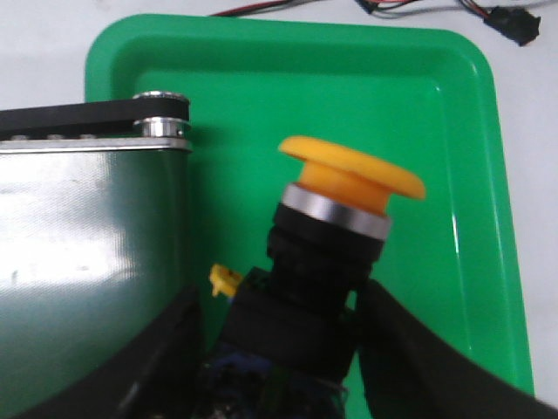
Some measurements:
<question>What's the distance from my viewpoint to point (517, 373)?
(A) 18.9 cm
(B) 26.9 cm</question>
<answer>(B)</answer>
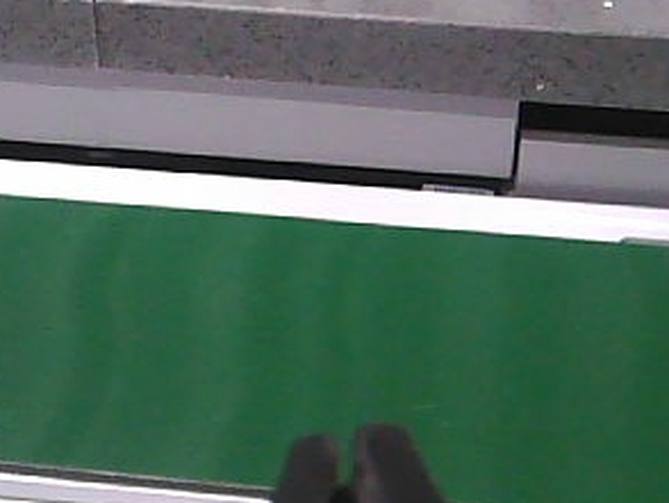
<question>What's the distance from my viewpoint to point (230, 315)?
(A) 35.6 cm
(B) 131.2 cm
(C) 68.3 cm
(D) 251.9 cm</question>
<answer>(A)</answer>
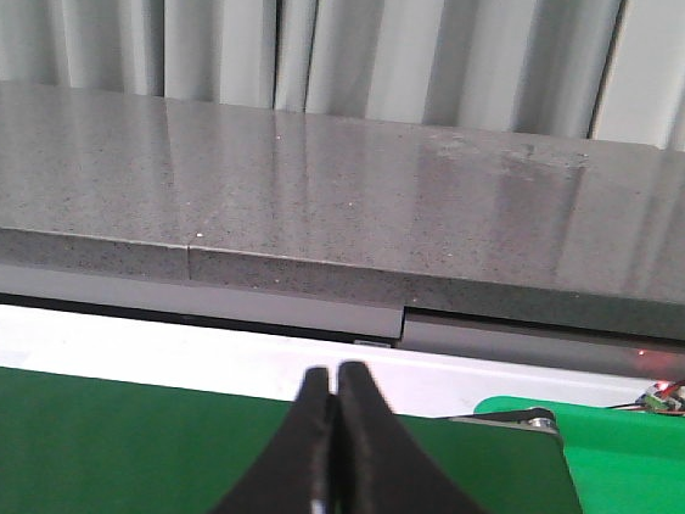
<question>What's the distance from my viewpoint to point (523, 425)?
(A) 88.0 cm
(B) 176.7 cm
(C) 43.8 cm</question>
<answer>(C)</answer>
